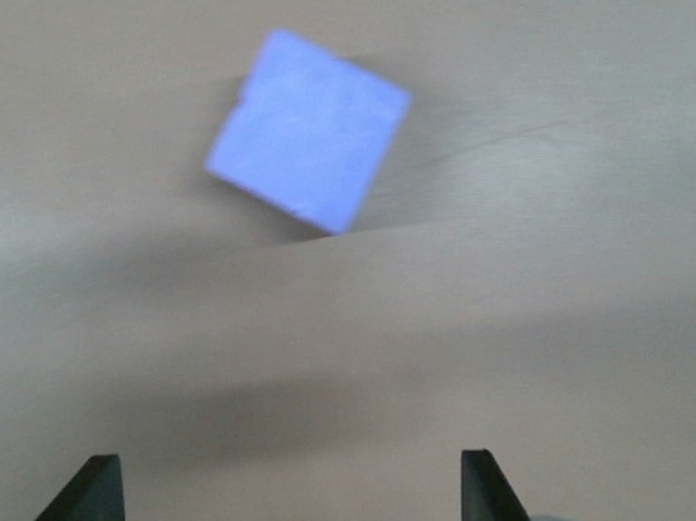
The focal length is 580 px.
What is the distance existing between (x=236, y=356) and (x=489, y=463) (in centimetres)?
16.7

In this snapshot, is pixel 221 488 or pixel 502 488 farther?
pixel 221 488

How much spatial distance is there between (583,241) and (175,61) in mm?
214

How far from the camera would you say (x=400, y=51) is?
0.895ft

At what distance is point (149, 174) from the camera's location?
0.903 feet

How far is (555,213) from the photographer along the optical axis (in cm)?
27.8

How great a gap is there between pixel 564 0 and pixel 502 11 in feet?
0.096

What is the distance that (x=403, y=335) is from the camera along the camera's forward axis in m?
0.282

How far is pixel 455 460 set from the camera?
0.286 meters

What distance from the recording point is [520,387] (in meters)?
0.284

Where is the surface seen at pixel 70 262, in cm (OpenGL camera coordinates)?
(-13.6, -0.1, -27.7)

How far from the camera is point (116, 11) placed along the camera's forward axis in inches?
10.60

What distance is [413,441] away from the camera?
285 mm

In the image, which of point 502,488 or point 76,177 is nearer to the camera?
point 502,488

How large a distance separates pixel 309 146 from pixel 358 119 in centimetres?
2.2

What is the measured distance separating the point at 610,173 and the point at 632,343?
0.083 meters

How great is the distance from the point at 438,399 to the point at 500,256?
76mm

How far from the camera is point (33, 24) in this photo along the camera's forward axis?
0.883 feet

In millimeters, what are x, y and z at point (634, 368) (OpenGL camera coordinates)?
(139, -53, -284)

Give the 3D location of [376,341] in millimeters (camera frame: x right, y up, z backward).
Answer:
(14, -39, -282)
